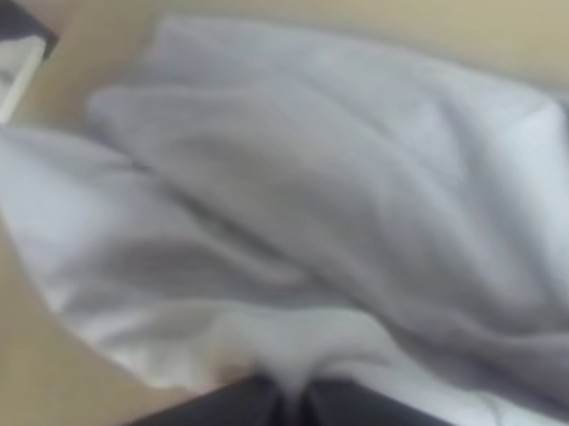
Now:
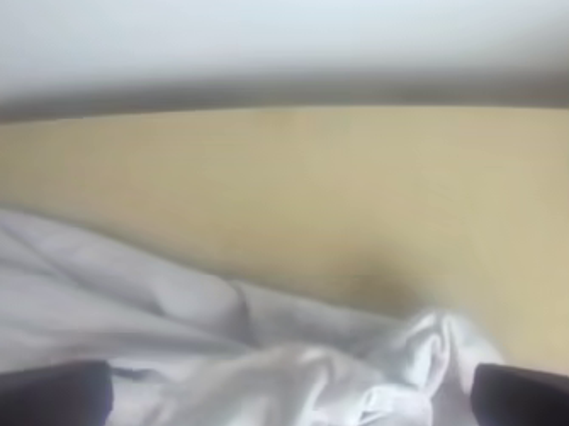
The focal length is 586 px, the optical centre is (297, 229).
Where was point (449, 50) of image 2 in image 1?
out of view
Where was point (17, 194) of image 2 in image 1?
[220, 4]
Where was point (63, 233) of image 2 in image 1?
[292, 35]
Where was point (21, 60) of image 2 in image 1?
out of view
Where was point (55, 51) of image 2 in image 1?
out of view
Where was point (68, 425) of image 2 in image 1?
on the gripper
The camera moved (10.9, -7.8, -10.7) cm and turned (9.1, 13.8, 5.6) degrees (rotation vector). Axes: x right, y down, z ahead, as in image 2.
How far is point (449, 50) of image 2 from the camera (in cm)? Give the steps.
Match in image 1: out of view, so can't triangulate
Depth ≈ 58.2 cm
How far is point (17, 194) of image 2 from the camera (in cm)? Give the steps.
Match in image 1: (220, 4)
Lens distortion: too large to triangulate
Depth ≈ 63.1 cm
